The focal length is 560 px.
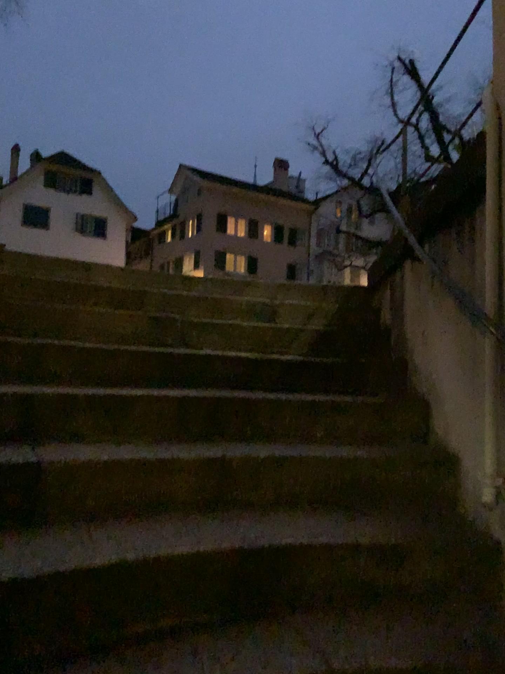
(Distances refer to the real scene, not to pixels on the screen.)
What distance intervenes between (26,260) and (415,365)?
2.06 meters

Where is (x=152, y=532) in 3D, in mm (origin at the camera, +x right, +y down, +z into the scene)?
(-278, 567, 1569)

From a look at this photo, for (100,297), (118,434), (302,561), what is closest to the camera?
(302,561)

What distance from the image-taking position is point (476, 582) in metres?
1.54

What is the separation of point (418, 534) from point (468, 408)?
0.43 meters

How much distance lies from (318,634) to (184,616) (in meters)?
0.33

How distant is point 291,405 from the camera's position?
7.55 feet

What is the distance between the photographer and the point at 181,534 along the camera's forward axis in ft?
5.14

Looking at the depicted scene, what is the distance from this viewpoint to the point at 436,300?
2.07 m

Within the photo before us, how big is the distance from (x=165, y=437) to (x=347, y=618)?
0.85 m

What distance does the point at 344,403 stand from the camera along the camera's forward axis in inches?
92.7

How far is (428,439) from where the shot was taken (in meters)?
2.08

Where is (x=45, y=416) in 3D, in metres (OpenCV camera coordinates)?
(-0.69, 0.29, 1.87)

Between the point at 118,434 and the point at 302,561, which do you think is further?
the point at 118,434

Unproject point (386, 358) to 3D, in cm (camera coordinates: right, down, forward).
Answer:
(65, 14, 271)

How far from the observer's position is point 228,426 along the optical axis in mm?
2117

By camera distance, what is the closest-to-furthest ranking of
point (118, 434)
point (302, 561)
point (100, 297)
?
point (302, 561), point (118, 434), point (100, 297)

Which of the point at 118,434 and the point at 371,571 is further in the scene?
the point at 118,434

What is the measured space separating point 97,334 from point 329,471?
4.09ft

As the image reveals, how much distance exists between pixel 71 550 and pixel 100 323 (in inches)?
53.9

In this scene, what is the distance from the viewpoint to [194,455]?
5.79 ft

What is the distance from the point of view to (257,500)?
5.89 ft
